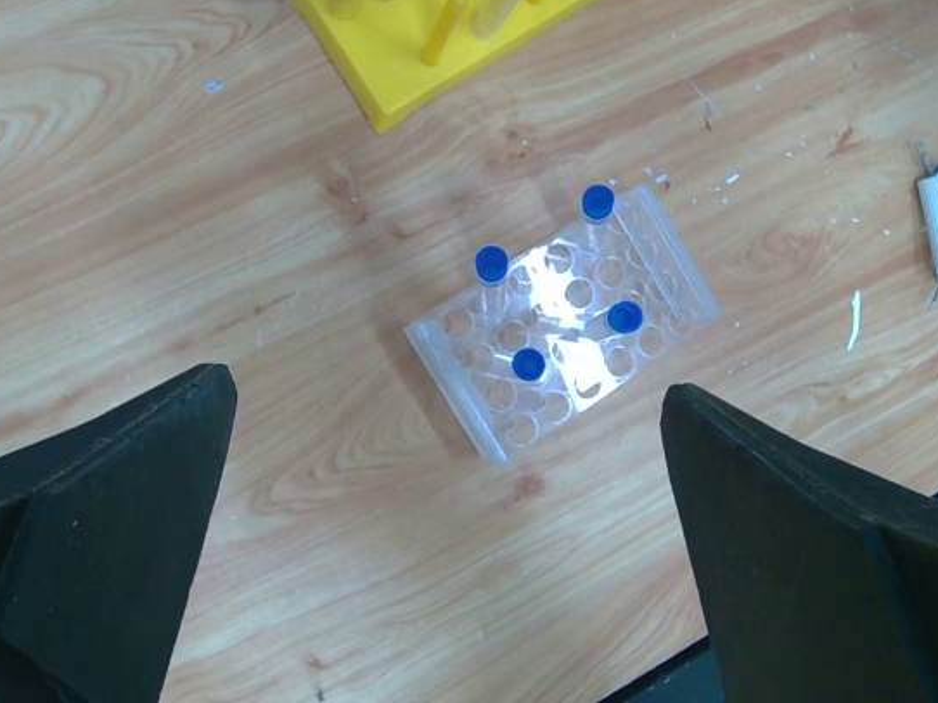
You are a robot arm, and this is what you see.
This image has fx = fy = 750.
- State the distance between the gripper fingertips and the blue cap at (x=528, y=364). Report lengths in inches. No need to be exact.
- Looks like 6 inches.
